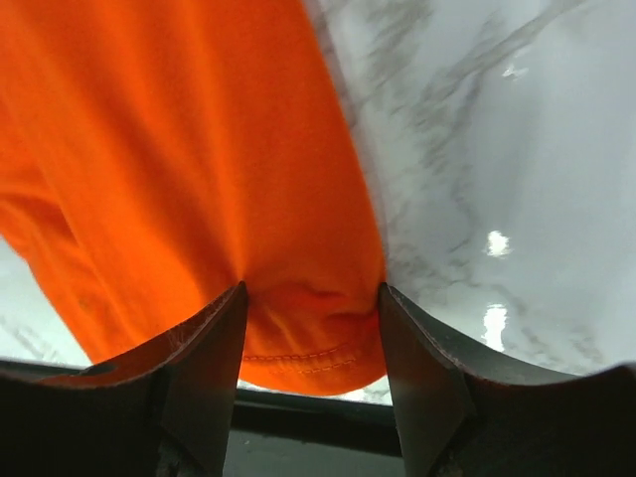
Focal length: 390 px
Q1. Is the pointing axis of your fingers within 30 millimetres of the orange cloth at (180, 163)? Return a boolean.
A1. False

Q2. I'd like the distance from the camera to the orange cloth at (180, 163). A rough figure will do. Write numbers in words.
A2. One hundred forty-five millimetres

